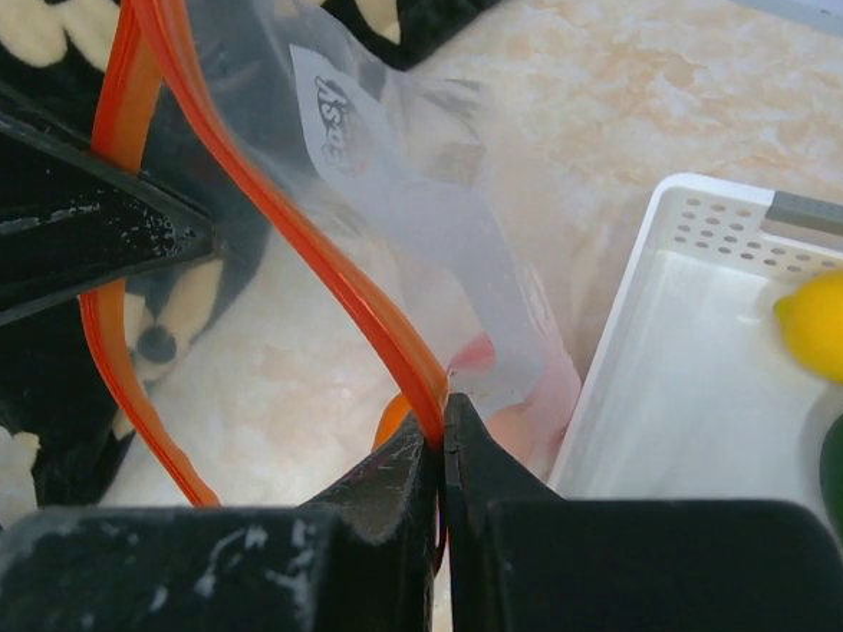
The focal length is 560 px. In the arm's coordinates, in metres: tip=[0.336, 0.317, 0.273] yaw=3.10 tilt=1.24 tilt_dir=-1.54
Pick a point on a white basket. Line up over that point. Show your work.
White basket: pixel (698, 410)
Going straight down, the gripper lands at: (525, 480)
Offset right in the image ≈ 0.116 m
Offset up in the image ≈ 0.042 m
Image right, in the arm's axes = (cos(yaw), sin(yaw)) = (cos(3.10), sin(3.10)) = (-0.999, 0.042)
Image up, in the arm's axes = (-sin(yaw), cos(yaw)) = (-0.042, -0.999)
Move = offset right * image right + offset up * image up = 0.116 * (-0.999, 0.042) + 0.042 * (-0.042, -0.999) = (-0.118, -0.037) m
Goal = tip + move = (0.336, 0.317) + (-0.118, -0.037) = (0.218, 0.280) m
Length of the move = sqrt((-0.118)^2 + (-0.037)^2) = 0.124 m
Lined up before the move (within 0.02 m)? 0.124 >= 0.02, so no
